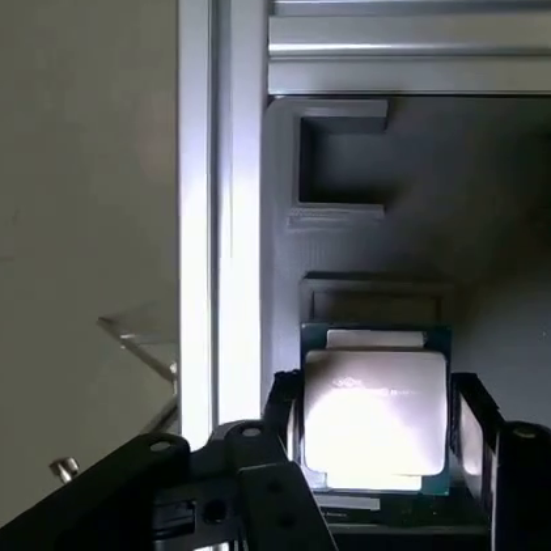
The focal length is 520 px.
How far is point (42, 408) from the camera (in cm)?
109.1
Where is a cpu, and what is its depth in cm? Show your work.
Position in the image: (373, 414)
Endpoints: (372, 489), (377, 327)
Apparent size = √((377 - 372)² + (489 - 327)²) = 162 px
Actual size ≈ 4.5 cm
Depth = focal length × actual size / apparent size = 520 × 4.5 / 162 = 14.4 cm
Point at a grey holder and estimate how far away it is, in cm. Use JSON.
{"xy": [539, 301], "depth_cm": 19.9}
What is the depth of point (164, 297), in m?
1.056
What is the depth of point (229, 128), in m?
0.213
